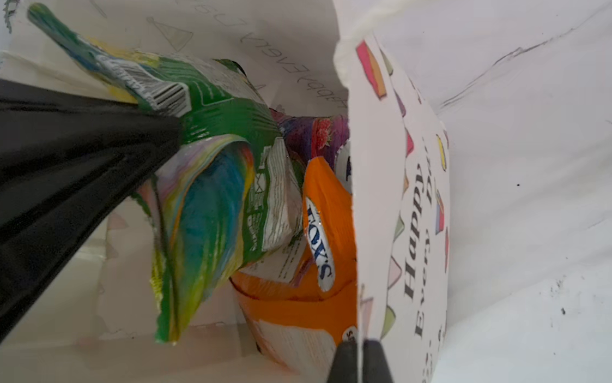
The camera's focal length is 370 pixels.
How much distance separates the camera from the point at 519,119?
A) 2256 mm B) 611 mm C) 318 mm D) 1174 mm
C
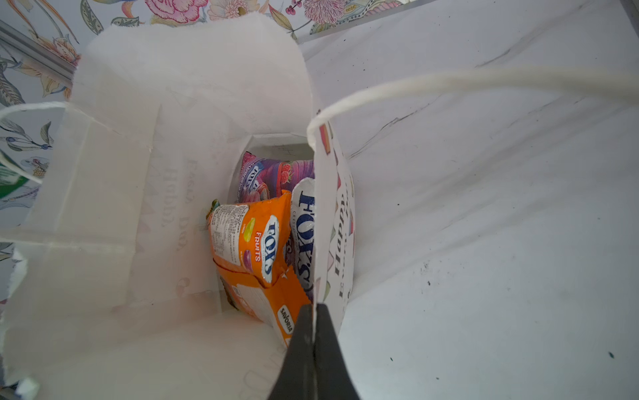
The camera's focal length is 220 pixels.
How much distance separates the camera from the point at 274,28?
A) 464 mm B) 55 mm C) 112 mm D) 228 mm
C
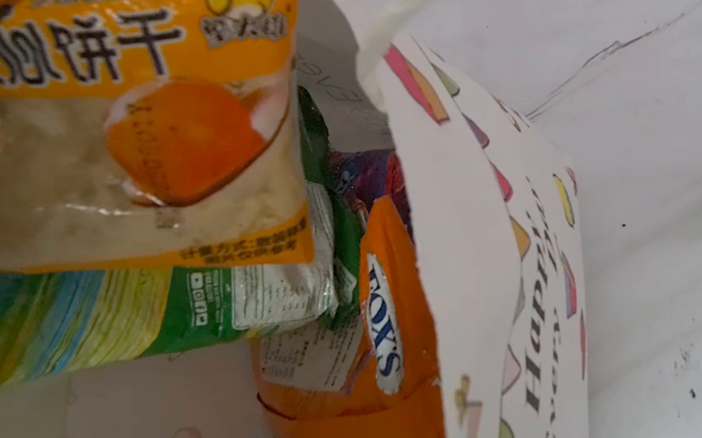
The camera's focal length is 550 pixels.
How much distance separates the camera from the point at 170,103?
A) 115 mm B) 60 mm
A
